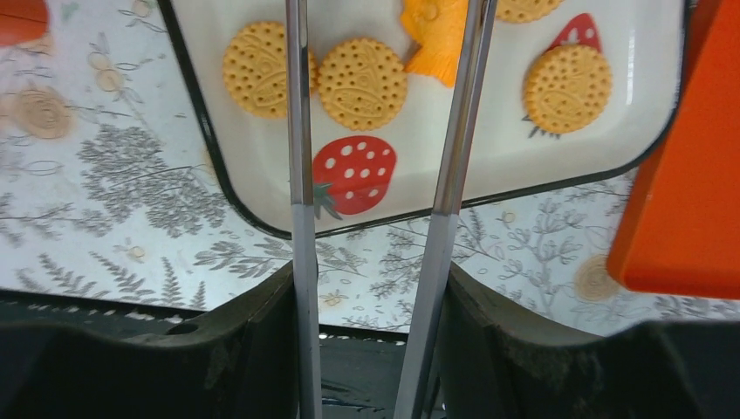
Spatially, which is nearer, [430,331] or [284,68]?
[430,331]

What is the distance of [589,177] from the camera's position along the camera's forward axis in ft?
0.771

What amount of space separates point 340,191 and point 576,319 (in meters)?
0.204

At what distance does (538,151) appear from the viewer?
0.233 meters

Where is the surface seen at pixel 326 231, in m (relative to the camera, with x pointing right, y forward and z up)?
(-0.029, 0.238, -0.011)

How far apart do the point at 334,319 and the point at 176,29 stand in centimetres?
19.8

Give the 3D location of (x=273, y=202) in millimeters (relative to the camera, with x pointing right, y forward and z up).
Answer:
(-61, 230, 7)

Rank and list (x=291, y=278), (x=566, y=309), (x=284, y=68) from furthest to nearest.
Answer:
(x=566, y=309) > (x=284, y=68) > (x=291, y=278)

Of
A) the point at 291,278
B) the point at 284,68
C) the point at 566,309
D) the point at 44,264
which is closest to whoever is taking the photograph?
the point at 291,278

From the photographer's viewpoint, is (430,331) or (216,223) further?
(216,223)

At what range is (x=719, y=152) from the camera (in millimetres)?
243

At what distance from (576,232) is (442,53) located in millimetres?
154

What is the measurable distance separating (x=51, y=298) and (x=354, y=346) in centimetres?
20.2

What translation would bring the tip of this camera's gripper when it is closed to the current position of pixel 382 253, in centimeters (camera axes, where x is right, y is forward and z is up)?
(0.7, 10.2, -0.8)

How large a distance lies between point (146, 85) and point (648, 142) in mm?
294

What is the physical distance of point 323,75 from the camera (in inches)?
7.81

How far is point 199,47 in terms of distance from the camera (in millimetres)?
196

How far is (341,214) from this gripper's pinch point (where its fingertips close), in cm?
8.8

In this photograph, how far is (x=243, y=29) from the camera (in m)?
0.188

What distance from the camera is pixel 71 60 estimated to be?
0.647 feet

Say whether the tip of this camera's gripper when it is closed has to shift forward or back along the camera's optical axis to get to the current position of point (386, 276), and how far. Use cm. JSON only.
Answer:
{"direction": "forward", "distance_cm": 10.8}

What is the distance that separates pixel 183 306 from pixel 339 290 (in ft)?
0.346

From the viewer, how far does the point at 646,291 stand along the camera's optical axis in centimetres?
26.3

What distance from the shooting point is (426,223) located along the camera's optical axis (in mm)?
246

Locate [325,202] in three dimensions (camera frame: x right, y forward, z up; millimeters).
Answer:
(-30, 230, 7)

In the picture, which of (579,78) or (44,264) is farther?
(44,264)

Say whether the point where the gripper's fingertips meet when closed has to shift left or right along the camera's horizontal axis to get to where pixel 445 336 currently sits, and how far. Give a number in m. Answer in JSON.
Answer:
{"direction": "right", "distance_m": 0.022}
